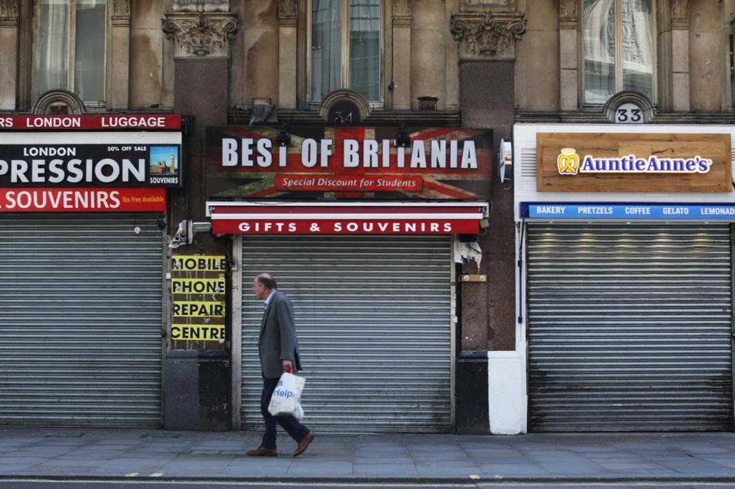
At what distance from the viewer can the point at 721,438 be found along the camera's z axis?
43.1 feet

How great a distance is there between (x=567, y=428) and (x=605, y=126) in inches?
178

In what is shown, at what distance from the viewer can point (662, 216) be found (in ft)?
43.9

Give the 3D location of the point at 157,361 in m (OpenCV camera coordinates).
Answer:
(-3.14, 1.75, 13.51)

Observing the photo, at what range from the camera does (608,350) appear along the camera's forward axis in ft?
44.8

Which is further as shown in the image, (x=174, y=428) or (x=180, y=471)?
(x=174, y=428)

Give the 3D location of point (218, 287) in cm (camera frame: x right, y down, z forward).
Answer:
(-220, 64, 1342)

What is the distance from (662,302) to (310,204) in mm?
5480

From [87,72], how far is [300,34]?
3.42 meters

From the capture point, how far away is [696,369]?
1373 centimetres

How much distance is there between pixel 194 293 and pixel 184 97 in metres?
2.97

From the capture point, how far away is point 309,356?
13.5m

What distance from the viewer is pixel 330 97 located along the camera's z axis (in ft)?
45.2

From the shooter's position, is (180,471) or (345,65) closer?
(180,471)

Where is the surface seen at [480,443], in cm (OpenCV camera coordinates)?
(154, 273, 1242)

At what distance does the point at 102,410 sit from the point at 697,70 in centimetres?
1046

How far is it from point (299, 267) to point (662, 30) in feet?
22.2

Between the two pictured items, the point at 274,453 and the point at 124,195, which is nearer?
the point at 274,453

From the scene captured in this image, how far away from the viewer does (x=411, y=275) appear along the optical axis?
13.6 meters

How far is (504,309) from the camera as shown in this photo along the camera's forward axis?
13.5m

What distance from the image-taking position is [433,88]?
14100 millimetres
